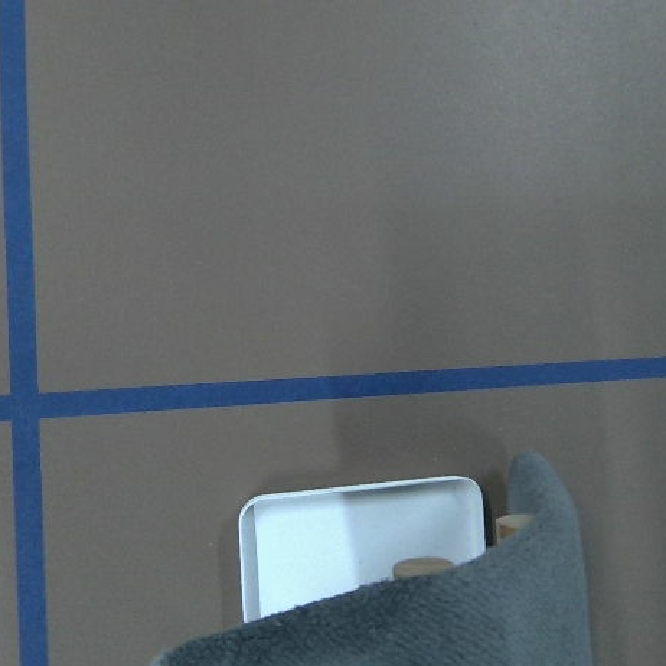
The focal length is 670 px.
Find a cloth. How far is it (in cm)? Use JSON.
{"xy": [437, 635], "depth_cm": 16.6}
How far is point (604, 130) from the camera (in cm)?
32.6
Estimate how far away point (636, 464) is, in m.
0.320
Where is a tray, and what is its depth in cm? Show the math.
Pixel: (352, 542)
Opposite edges: (240, 563), (482, 496)
Apparent size = sqrt((482 - 240)^2 + (563 - 496)^2) = 251 px
True size ≈ 10.8 cm
Distance = focal length * true size / apparent size = 670 * 10.8 / 251 = 28.8 cm
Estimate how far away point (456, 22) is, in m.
0.311
